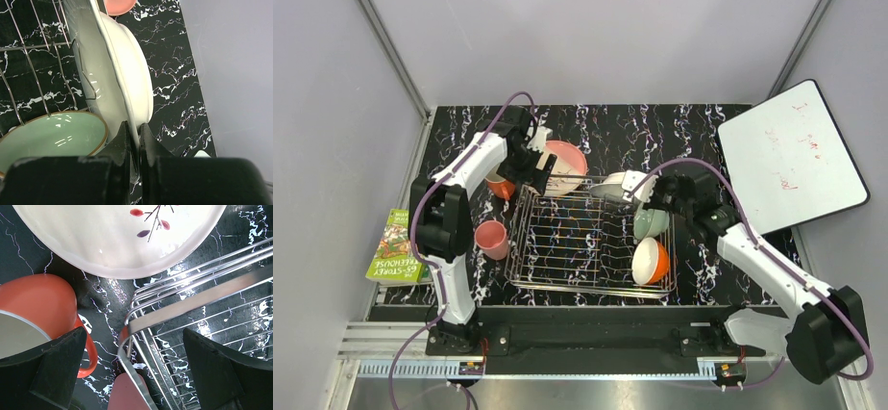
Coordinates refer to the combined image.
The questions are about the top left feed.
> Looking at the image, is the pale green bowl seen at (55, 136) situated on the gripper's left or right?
left
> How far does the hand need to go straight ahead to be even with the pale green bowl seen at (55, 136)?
approx. 4.9 centimeters
